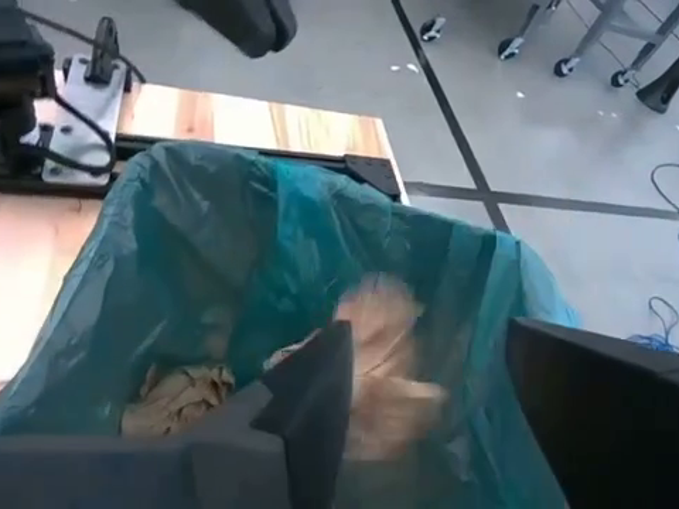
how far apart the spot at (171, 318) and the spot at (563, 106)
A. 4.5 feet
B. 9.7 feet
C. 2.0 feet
B
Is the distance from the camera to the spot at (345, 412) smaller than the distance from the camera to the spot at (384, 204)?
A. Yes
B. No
A
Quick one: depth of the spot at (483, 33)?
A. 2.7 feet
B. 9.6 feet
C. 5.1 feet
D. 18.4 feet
B
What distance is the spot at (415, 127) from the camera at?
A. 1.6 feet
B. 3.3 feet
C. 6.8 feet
C
